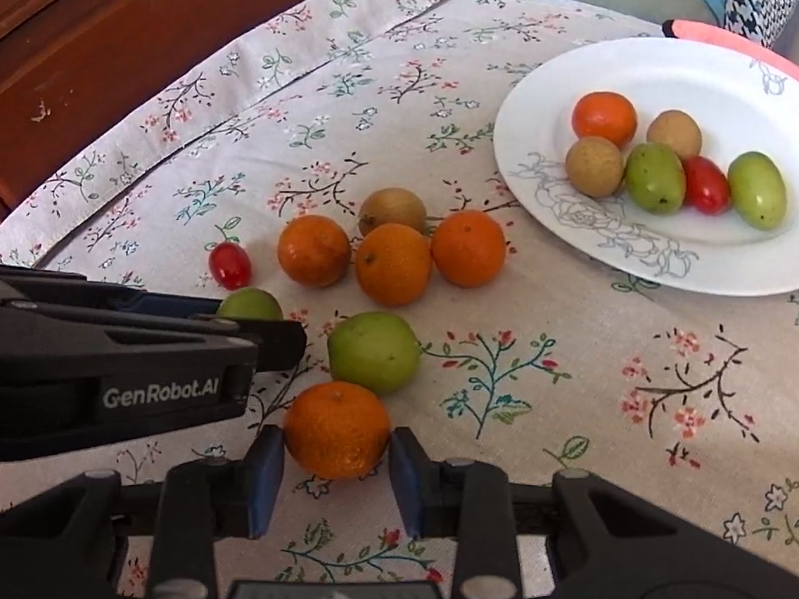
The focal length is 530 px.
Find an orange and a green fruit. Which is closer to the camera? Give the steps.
Orange: at (338, 427), depth ≈ 13.9 cm
Green fruit: at (373, 348), depth ≈ 18.0 cm
Depths: 13.9 < 18.0
Closer: orange
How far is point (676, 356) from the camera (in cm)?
16.2
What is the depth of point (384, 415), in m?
0.147
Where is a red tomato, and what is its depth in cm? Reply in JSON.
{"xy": [705, 183], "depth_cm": 17.7}
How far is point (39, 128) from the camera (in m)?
0.331
